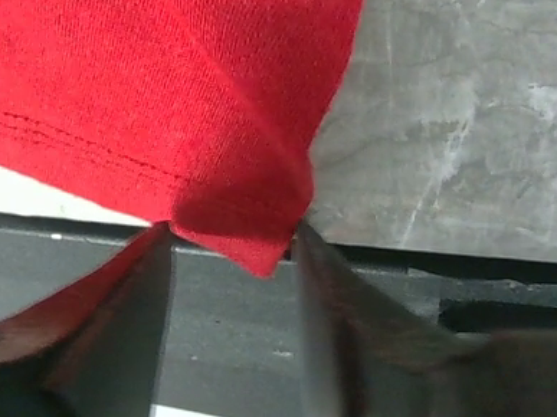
I'm trying to figure out how much farther back the surface at [92, 51] is than the surface at [69, 407]. Any idea?
Answer: 1.8 in
From this vantage point, how far off is the surface at [176, 410]?
Answer: 10.4 in
Is the surface at [341, 79] more in the foreground than the surface at [258, 380]?
Answer: yes
What distance separates the surface at [356, 184] from the camera?
Answer: 5.2 in
What's the range from the camera to the surface at [117, 196]?
Answer: 6.0 in
